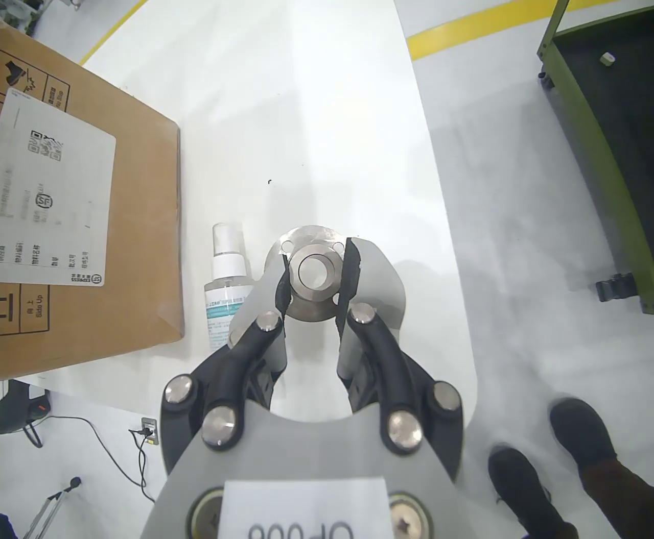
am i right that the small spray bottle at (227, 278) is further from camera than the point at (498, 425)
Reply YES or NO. NO
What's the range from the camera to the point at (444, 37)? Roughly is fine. That's 74 cm.
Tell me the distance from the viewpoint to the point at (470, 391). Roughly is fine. Close to 14 cm.
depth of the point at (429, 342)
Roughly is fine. Approximately 15 cm.
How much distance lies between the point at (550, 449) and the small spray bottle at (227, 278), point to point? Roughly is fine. Estimated: 93 cm.
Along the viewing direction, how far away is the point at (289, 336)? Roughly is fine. Estimated at 19 cm.
